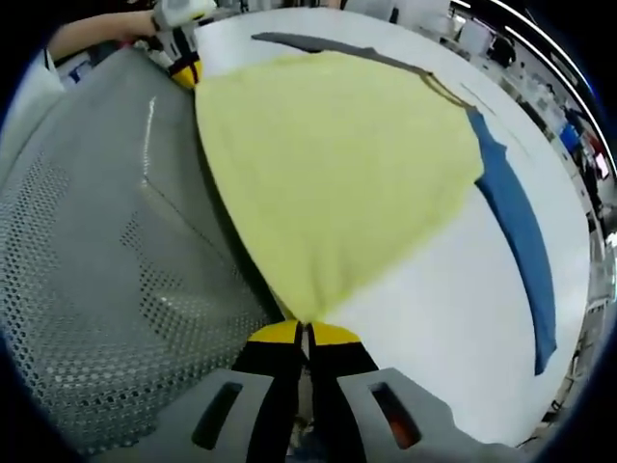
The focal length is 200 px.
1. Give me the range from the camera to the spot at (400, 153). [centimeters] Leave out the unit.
17.2
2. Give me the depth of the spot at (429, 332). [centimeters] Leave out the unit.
11.6
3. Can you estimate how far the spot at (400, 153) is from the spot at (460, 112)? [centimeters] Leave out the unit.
20.8
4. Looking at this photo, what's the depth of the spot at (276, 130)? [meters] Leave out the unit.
0.184
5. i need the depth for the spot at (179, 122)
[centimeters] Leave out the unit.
21.8
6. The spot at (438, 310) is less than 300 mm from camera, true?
Yes
